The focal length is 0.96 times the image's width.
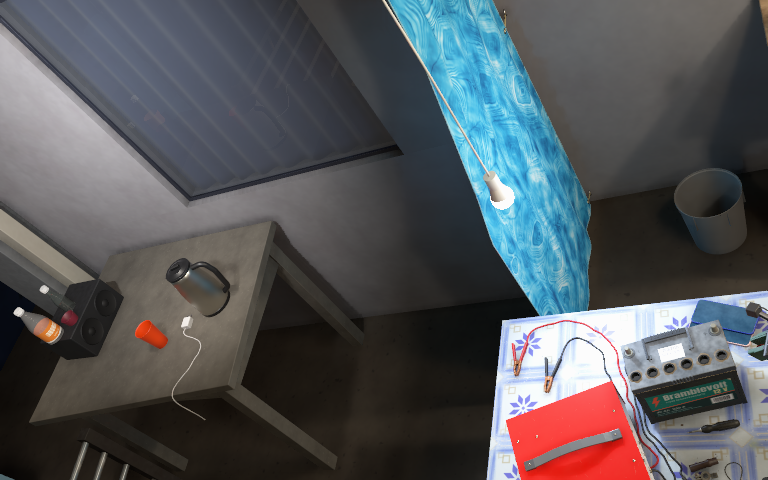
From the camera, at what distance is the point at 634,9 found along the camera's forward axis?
255.2cm

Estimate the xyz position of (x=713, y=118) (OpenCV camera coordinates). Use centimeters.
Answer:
(128.3, -47.3, 287.2)

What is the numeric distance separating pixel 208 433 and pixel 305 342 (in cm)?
66.0

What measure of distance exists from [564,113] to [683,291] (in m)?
0.845

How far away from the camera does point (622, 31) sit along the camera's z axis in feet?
8.631

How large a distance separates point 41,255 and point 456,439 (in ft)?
6.792

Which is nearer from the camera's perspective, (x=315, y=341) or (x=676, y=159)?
(x=676, y=159)

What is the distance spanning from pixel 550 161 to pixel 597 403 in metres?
1.176

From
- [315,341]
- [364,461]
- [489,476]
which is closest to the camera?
[489,476]

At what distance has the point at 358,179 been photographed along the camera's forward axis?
280.1cm

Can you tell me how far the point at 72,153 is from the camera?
9.820 feet

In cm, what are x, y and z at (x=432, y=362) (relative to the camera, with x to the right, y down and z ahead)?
(21.6, 54.4, 327.9)

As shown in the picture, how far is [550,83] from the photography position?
2877mm

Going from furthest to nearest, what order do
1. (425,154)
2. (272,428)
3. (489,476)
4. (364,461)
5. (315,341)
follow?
(315,341) > (364,461) > (272,428) > (425,154) > (489,476)

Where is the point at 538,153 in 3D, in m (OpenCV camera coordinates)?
(0.551, -0.309, 2.632)

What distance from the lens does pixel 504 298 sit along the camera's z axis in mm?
3285

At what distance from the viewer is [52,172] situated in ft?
10.257

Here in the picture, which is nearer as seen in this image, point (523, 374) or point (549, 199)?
point (523, 374)

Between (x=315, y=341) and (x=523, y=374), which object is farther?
(x=315, y=341)

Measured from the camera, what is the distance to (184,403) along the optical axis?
12.855 ft

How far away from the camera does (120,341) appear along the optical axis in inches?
121.94

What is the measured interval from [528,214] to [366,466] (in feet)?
4.454

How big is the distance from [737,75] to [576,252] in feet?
2.853
